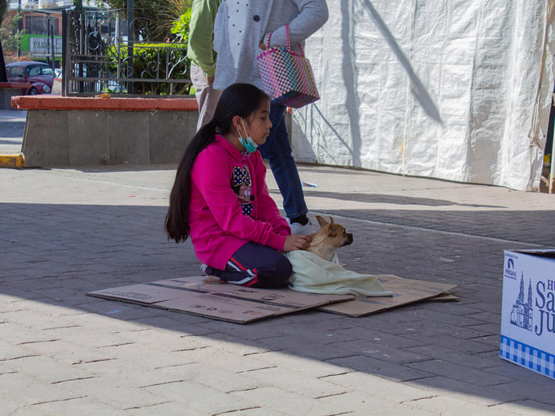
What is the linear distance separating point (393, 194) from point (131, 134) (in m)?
4.04

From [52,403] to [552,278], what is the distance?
179cm

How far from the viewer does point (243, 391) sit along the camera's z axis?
2.56m

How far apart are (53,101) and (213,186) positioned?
656 cm

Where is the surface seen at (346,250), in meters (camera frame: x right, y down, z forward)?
(0.48, 0.30, 5.32)

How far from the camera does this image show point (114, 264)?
4655 millimetres

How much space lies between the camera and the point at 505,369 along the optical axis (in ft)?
9.60

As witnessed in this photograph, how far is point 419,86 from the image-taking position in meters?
9.90

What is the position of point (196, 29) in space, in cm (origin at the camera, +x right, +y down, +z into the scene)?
(-68, -150, 636)

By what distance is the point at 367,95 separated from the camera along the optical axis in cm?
1065

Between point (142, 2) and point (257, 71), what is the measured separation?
19.1 meters

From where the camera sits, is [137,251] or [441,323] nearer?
[441,323]

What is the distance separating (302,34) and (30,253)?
235 cm

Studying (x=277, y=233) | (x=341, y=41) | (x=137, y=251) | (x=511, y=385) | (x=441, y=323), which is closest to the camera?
(x=511, y=385)

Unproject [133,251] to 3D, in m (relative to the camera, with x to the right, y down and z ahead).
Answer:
(-0.97, 0.29, 5.10)

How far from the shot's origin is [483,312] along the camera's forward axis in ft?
12.4

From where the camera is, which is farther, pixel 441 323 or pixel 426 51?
pixel 426 51

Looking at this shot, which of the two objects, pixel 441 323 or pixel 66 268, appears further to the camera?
pixel 66 268

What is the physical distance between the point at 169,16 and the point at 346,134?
6.59 metres

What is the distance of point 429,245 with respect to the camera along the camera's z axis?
562cm

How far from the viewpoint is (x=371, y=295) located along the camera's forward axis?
3915mm

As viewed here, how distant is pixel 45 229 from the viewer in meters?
5.74

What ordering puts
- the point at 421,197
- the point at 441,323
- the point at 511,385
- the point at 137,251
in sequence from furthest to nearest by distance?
the point at 421,197, the point at 137,251, the point at 441,323, the point at 511,385
